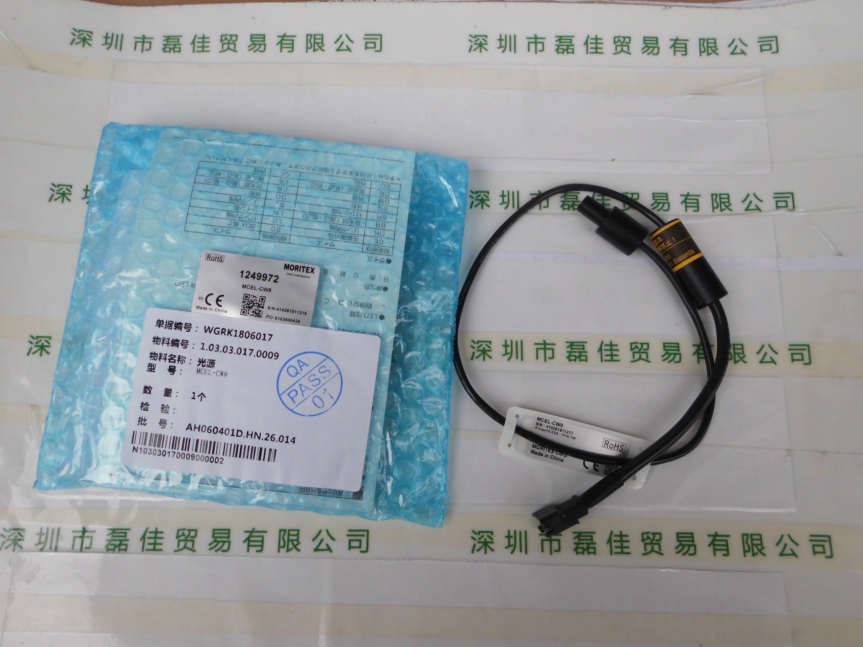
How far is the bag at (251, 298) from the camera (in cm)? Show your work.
Edge pixels: (67, 311), (451, 347)
True size ≈ 15.7 cm
Apparent size = √((451 - 67)² + (347 - 311)²) = 386 px
Focal length ≈ 650 px
Distance = focal length · true size / apparent size = 650 · 15.7 / 386 = 26.4 cm
